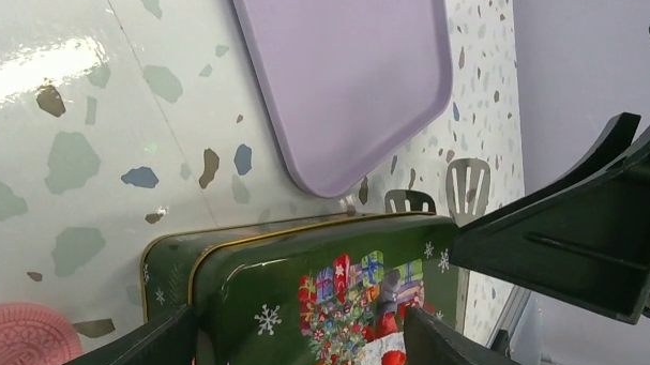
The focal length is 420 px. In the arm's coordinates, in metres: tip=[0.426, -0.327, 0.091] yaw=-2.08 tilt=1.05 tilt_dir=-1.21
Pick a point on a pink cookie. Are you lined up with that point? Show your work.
Pink cookie: pixel (10, 347)
Where the gripper would land, going straight down: (271, 304)
Offset right in the picture ≈ -0.070 m
Offset up in the picture ≈ -0.012 m
Picture right, in the arm's axes = (cos(yaw), sin(yaw)) = (cos(-2.08), sin(-2.08)) = (-0.487, -0.873)
Picture up, in the arm's axes = (-sin(yaw), cos(yaw)) = (0.873, -0.487)
Move = offset right × picture right + offset up × picture up = -0.070 × (-0.487, -0.873) + (-0.012) × (0.873, -0.487) = (0.024, 0.067) m
Goal = tip + move = (0.426, -0.327) + (0.024, 0.067) = (0.450, -0.260) m
Length of the move = √(0.024² + 0.067²) = 0.071 m
Lined up (within 0.02 m)? 0.071 ≥ 0.02, so no
